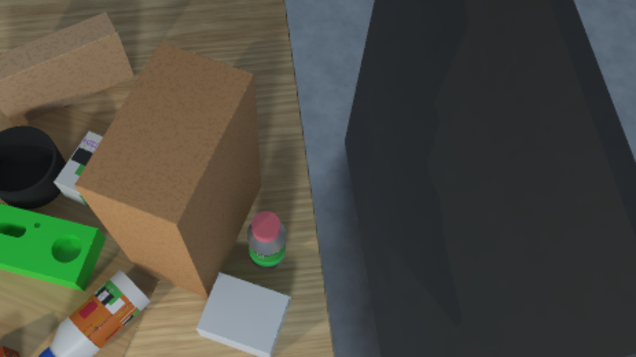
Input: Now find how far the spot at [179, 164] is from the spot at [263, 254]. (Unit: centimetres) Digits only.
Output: 19
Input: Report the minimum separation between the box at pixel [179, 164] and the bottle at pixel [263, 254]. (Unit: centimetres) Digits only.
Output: 2
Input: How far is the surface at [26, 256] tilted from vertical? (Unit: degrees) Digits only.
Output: 90
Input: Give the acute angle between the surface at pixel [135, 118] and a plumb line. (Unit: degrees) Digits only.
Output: 90
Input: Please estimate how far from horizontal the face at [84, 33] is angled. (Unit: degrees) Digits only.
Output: 0
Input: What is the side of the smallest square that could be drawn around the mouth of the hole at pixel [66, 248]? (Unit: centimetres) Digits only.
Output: 3
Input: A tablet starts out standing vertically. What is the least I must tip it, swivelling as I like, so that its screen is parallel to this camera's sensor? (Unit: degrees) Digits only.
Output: 63
